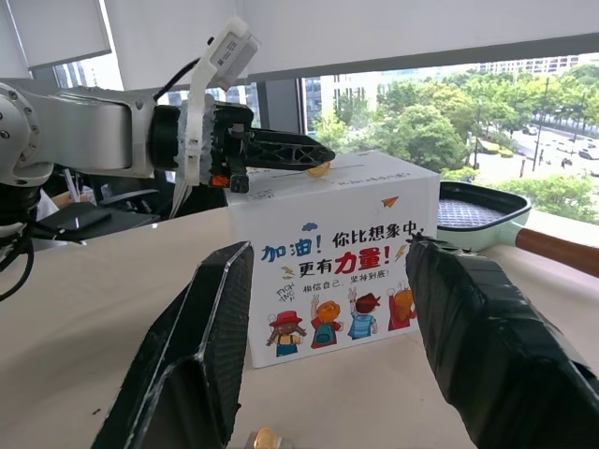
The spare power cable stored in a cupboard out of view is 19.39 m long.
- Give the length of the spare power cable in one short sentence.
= The spare power cable is 19.39 m long.
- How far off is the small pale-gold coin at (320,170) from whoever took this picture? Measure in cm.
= 30.4
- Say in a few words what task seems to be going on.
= Robot arm handling a small round gold object
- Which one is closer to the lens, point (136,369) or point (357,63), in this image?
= point (136,369)
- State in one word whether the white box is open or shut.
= Shut
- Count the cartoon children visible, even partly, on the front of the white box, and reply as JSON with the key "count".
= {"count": 4}
